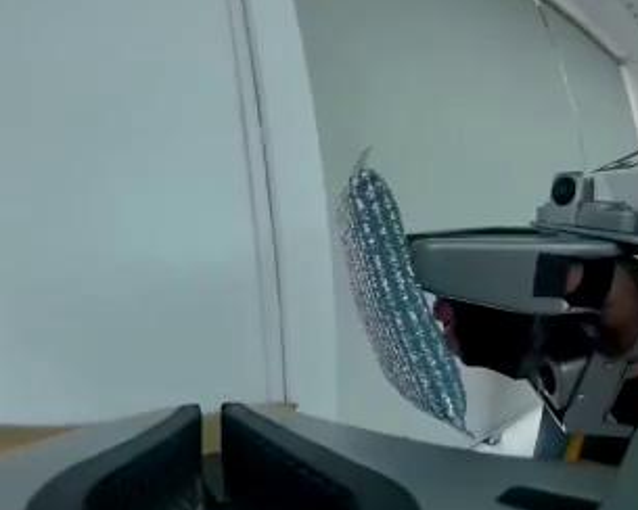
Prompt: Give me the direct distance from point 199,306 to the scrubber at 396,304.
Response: 40.5 cm

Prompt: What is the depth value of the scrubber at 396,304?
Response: 14.3 cm

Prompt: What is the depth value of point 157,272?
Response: 44.6 cm

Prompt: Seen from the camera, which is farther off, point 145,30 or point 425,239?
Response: point 145,30

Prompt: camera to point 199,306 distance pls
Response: 47.7 cm

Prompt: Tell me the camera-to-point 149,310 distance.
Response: 43.8 cm

